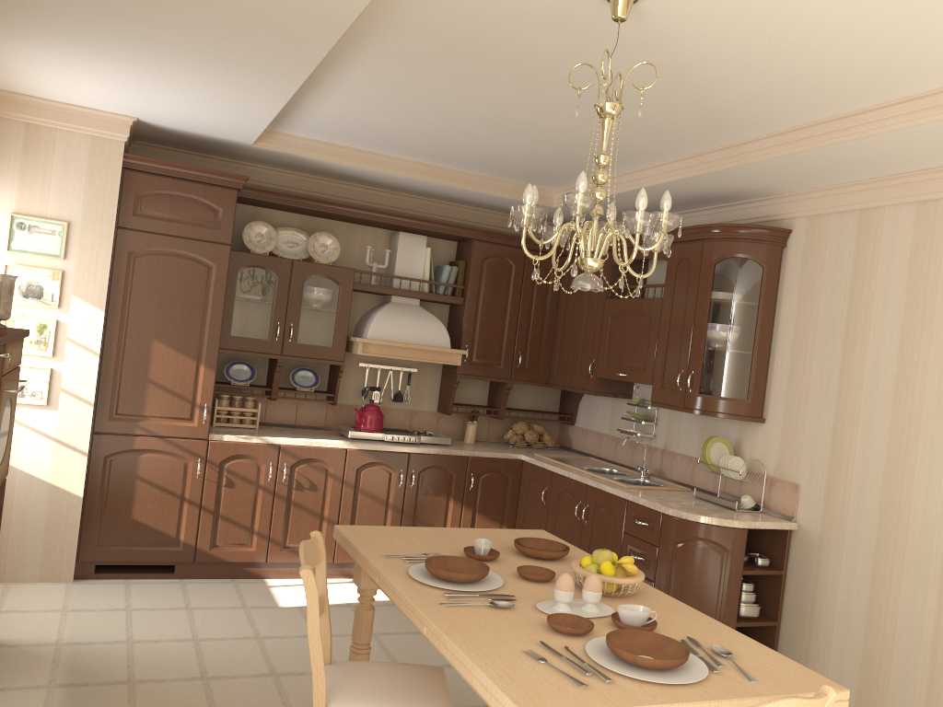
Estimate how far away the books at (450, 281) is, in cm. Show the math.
Endpoints: (455, 264), (447, 295)
Actual size: about 22.3 cm
Size in the image = sqrt((455 - 447)^2 + (295 - 264)^2) = 32 px
Focal length: about 820 px
Distance from the camera = focal length * actual size / size in the image = 820 * 22.3 / 32 = 571.4 cm
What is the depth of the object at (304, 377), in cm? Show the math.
Endpoints: (289, 379), (320, 379)
Actual size: about 19.7 cm
Size in the image = 320 - 289 = 31 px
Distance from the camera = focal length * actual size / size in the image = 820 * 19.7 / 31 = 521.1 cm
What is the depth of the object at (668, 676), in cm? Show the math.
Endpoints: (585, 650), (707, 676)
Actual size: about 30.9 cm
Size in the image = sqrt((707 - 585)^2 + (676 - 650)^2) = 125 px
Distance from the camera = focal length * actual size / size in the image = 820 * 30.9 / 125 = 202.7 cm
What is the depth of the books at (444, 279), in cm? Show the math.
Endpoints: (446, 264), (438, 294)
Actual size: about 21.2 cm
Size in the image = sqrt((446 - 438)^2 + (294 - 264)^2) = 31 px
Distance from the camera = focal length * actual size / size in the image = 820 * 21.2 / 31 = 560.8 cm
